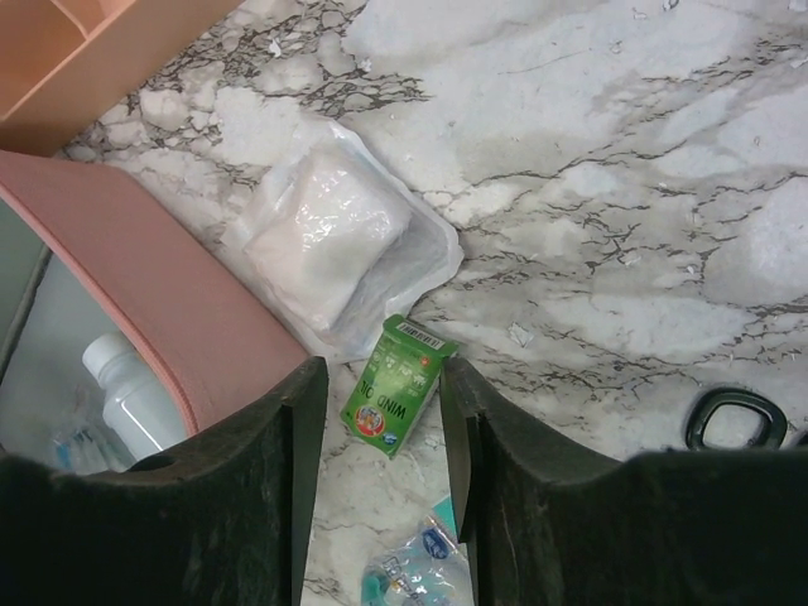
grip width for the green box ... 3.2 cm
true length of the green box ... 6.0 cm
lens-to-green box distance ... 22.4 cm
